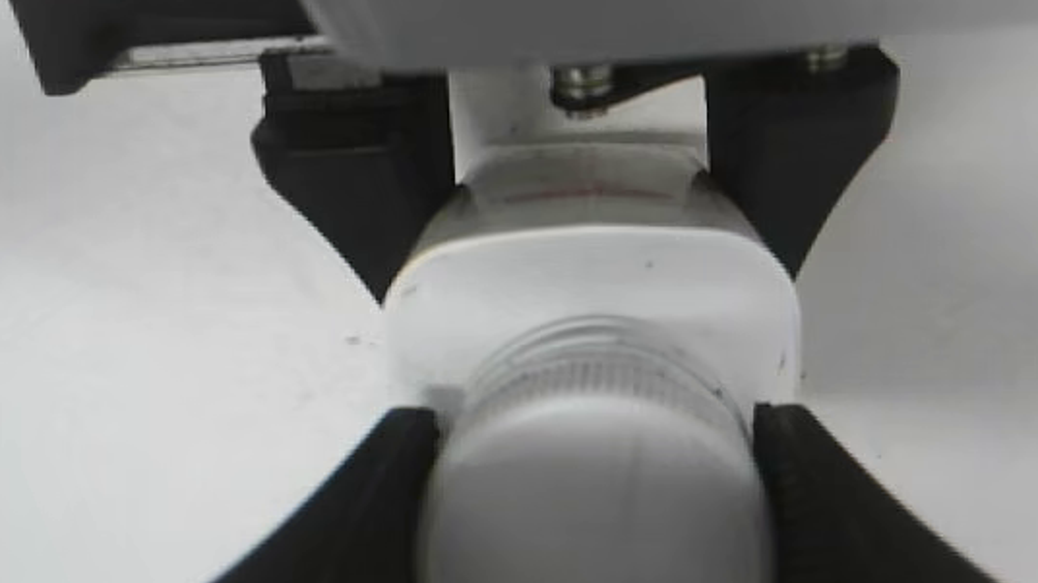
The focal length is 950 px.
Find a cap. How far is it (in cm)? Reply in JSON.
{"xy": [601, 570], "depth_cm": 9.4}
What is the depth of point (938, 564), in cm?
8.3
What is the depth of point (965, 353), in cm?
22.9
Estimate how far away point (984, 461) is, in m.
0.235
